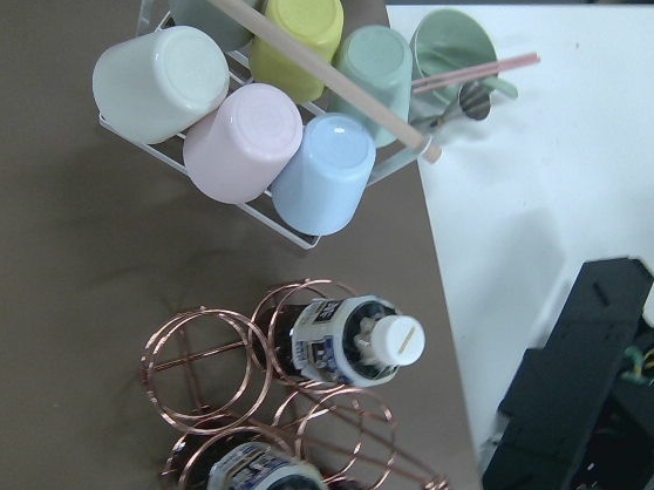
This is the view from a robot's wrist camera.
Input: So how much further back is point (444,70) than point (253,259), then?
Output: 173 millimeters.
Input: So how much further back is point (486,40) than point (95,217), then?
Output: 223 millimeters.
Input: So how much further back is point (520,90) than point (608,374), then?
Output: 203 millimeters.
